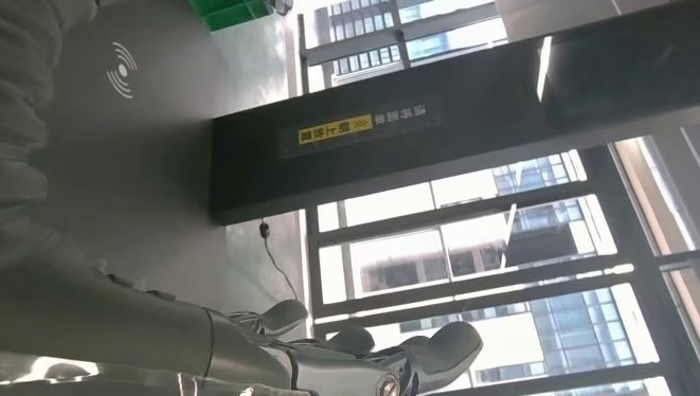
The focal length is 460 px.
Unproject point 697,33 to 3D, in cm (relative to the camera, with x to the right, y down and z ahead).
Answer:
(37.4, -17.7, 49.1)

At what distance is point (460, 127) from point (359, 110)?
0.123 meters

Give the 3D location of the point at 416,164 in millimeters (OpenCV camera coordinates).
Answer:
(74, -37, 509)

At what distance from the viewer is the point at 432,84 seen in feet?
1.787

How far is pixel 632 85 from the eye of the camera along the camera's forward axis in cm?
48.6

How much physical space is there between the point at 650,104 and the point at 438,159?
226mm

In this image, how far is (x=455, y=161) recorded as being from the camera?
50.2 cm

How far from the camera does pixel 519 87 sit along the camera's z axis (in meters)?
0.516

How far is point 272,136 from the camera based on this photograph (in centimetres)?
57.4

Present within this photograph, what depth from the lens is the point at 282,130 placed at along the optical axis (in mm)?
575

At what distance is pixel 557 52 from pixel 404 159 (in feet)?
0.704

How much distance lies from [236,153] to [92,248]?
0.824 feet

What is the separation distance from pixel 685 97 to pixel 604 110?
79mm

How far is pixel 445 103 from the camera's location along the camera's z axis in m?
0.530

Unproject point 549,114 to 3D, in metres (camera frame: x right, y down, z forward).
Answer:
(0.217, -0.090, 0.496)

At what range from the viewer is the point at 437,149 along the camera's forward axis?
1.672 ft

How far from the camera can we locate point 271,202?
1.766ft
